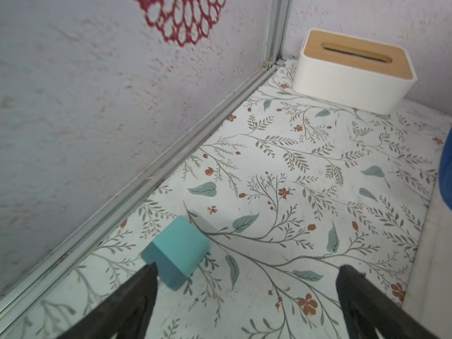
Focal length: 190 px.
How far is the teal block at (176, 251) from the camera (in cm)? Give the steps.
True size: about 4.3 cm
Edge pixels: (159, 234), (195, 270)
Size in the image = sqrt((195 - 159)^2 + (270 - 234)^2) = 51 px
Distance = focal length * true size / size in the image = 190 * 4.3 / 51 = 16.0 cm
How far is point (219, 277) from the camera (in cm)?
17.7
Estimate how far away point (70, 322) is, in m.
0.152
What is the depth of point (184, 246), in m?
0.168
